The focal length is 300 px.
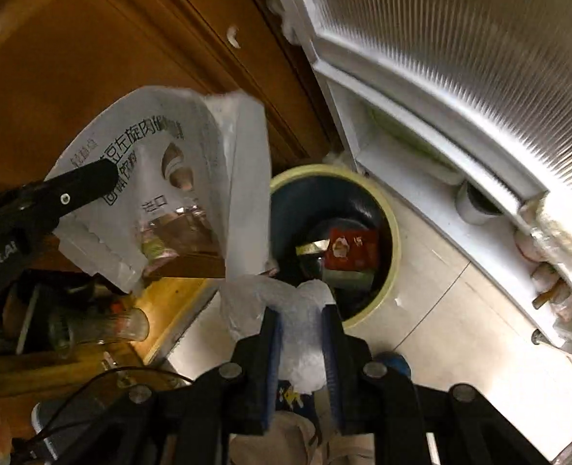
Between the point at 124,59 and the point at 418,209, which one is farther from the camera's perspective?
the point at 418,209

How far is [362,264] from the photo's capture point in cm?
54.7

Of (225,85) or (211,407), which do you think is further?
(225,85)

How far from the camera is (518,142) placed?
152 mm

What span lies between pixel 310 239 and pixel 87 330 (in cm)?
54.7

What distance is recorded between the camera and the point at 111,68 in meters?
0.192

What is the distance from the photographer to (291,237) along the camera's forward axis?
0.591 meters

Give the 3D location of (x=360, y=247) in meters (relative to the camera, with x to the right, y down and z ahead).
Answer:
(0.141, 0.029, 0.548)

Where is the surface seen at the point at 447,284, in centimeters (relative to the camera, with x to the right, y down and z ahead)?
(33.8, 10.8, 54.7)

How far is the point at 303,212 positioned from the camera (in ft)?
1.821

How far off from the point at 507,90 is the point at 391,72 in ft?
0.314

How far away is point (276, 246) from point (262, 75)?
323 millimetres

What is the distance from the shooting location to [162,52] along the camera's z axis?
0.216 meters

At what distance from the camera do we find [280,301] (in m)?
0.120

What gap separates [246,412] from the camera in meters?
0.065

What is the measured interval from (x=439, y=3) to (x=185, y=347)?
0.853 meters

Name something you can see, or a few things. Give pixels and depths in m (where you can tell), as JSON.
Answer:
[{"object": "glass", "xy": [106, 324]}, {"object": "crumpled white tissue", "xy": [299, 314], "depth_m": 0.116}, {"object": "floor", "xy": [444, 314], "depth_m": 0.541}, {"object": "round bin", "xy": [389, 217], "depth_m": 0.376}, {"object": "white frosted-glass door", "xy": [468, 48]}, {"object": "red wrapper", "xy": [350, 249], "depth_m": 0.553}]
